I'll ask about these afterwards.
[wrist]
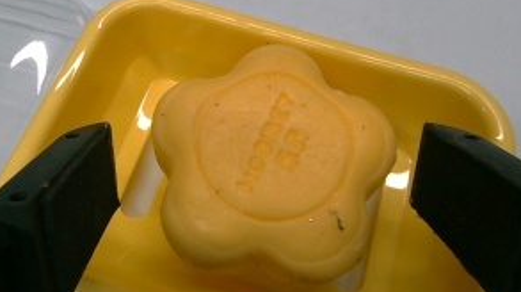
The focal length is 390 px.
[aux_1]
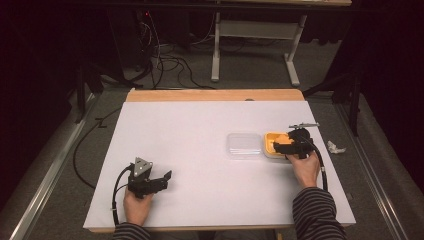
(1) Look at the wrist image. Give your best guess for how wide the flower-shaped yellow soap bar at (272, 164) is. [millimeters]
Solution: 60 mm
